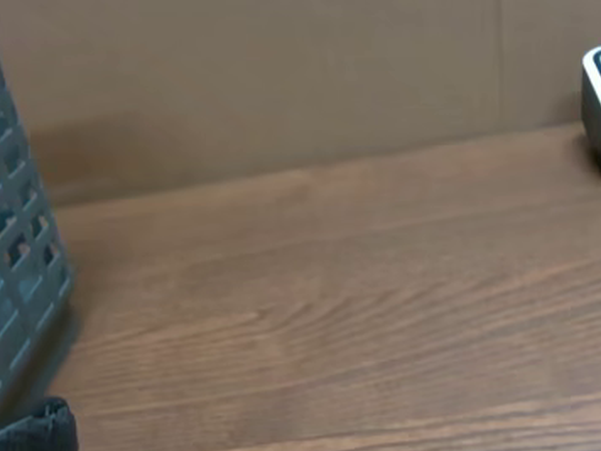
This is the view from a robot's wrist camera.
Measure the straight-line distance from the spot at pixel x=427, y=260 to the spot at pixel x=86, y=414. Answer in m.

Roughly 0.260 meters.

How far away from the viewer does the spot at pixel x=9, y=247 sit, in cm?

The spot at pixel x=9, y=247 sits about 35.9 centimeters away.

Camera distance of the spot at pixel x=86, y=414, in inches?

It's roughly 14.2 inches from the lens.

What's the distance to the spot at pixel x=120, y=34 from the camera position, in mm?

Approximately 600 millimeters.

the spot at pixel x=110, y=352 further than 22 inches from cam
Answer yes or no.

no

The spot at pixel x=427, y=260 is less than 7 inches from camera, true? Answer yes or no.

no

